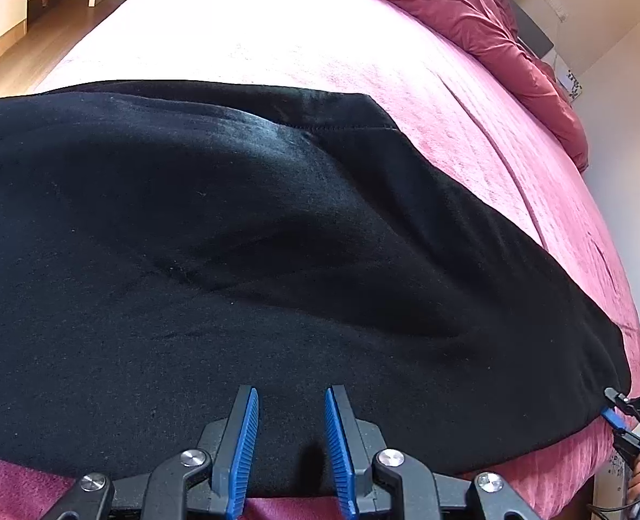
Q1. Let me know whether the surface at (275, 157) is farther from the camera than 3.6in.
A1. yes

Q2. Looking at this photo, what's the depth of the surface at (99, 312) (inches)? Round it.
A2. The surface at (99, 312) sits about 4in away.

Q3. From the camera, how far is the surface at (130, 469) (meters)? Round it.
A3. The depth is 0.09m.

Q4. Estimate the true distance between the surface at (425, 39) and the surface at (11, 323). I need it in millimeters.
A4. Close to 903mm.

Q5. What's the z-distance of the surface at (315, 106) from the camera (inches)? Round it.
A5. It's about 9in away.

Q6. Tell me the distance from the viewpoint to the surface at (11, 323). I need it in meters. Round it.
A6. Maybe 0.09m.

